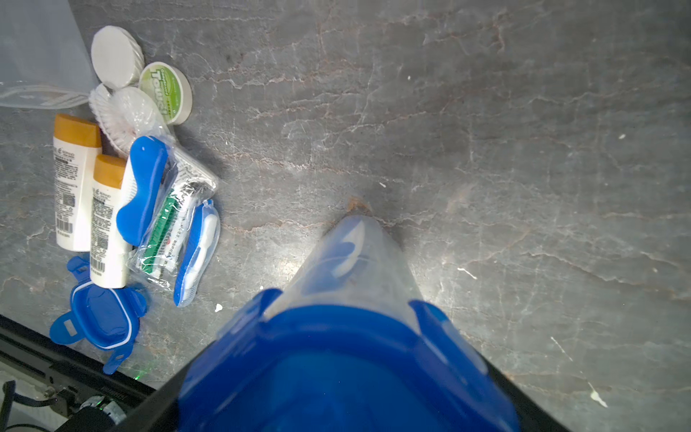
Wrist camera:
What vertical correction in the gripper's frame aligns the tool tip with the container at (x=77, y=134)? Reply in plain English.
You'd move 52 millimeters up.
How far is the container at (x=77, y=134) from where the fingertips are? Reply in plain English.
About 286 millimeters from the container at (x=77, y=134).
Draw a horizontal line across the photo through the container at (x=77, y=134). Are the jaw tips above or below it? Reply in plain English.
In the photo, the jaw tips are below the container at (x=77, y=134).
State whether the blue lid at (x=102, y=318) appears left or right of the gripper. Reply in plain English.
My answer: left.
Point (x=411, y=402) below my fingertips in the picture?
Yes.
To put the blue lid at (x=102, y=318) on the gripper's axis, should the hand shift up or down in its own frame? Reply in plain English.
Move down.
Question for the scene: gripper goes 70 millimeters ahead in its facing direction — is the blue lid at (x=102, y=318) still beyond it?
yes
